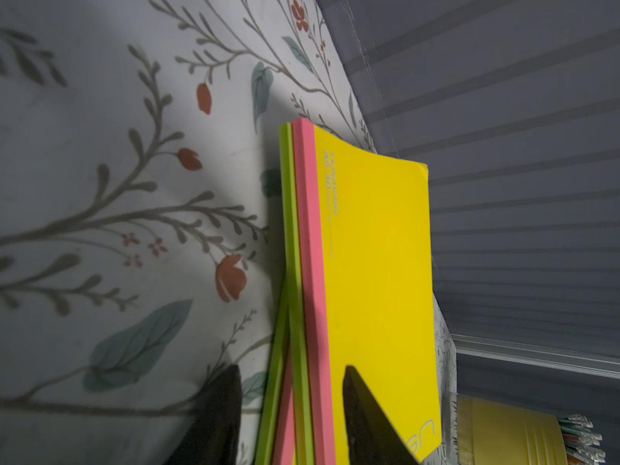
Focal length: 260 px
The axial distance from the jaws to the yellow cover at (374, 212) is 81 mm.
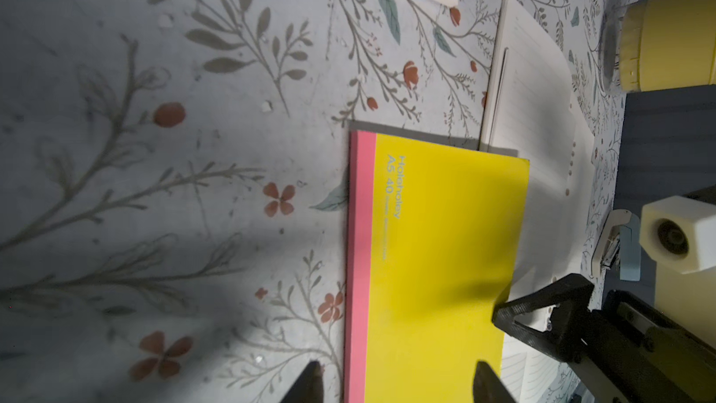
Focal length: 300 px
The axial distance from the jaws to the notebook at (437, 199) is 82 mm.
